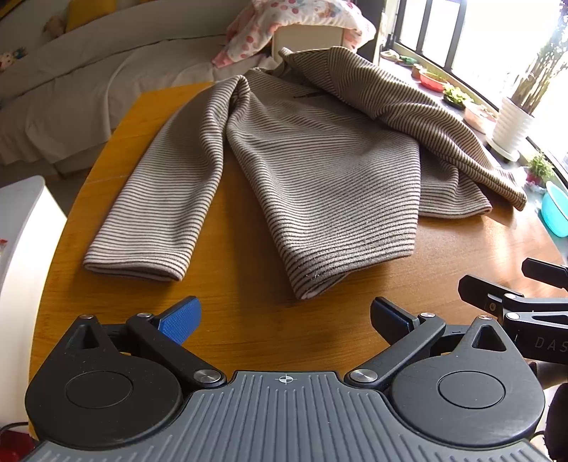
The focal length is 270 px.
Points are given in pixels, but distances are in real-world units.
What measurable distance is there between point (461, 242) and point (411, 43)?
3984mm

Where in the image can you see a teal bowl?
(554, 213)

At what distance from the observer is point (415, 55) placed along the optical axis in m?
2.526

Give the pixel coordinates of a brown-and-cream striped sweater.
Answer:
(320, 171)

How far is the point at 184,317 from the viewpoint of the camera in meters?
0.116

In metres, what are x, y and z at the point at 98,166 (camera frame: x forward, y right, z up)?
(0.260, -0.227, 0.085)

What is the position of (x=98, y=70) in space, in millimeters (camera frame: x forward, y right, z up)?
(803, -844, 747)

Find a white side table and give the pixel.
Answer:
(21, 256)

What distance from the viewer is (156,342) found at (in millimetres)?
75

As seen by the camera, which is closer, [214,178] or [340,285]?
[340,285]

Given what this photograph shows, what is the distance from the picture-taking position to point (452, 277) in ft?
0.632

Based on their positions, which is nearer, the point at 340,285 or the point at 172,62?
the point at 340,285

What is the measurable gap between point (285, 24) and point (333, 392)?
2.862ft

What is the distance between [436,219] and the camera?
233mm

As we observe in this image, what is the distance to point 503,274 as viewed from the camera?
19.6 centimetres

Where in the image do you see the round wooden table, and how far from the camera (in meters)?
(249, 320), 0.165 meters

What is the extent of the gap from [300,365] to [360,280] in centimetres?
7.6

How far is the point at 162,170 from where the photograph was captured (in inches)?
9.47

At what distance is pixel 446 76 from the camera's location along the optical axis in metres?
2.124

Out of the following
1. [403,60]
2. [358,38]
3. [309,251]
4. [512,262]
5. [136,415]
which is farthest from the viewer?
[403,60]

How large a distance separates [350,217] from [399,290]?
0.067 metres
